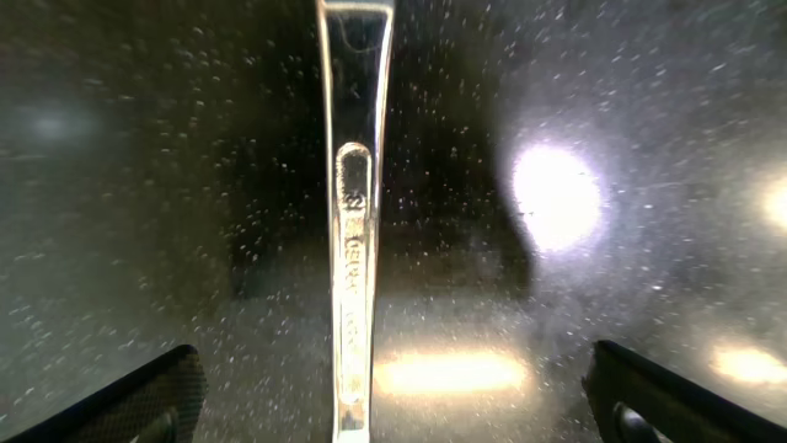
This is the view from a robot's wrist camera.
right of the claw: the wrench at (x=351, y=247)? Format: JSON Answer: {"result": false}
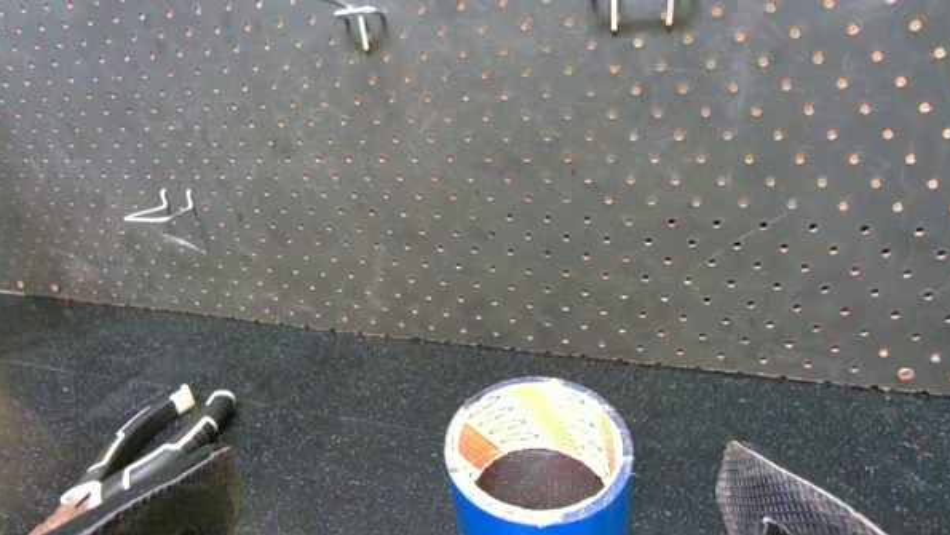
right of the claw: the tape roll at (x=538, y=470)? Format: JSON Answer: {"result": true}
